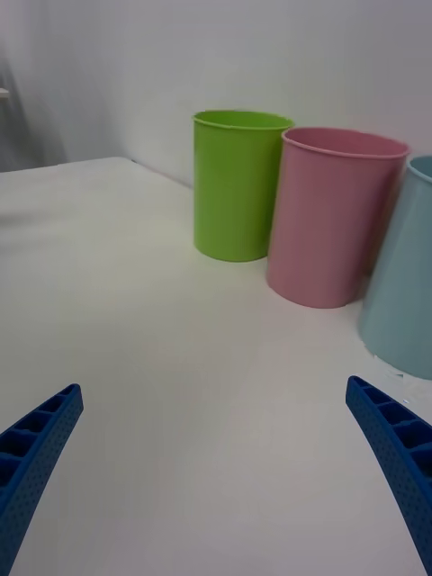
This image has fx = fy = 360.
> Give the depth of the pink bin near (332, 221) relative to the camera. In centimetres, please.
45.0
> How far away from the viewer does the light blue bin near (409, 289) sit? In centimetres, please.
38.6
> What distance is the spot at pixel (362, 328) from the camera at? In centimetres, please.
47.1
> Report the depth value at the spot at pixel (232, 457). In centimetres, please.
32.8
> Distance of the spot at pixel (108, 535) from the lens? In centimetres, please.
27.0
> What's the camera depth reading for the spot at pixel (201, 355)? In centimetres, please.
43.5
